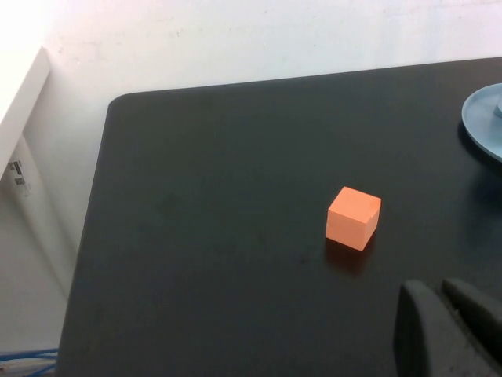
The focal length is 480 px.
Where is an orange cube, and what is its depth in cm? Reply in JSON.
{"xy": [354, 217], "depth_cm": 41.8}
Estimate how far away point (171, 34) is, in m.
0.622
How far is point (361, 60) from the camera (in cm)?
67.5
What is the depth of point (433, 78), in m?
0.654
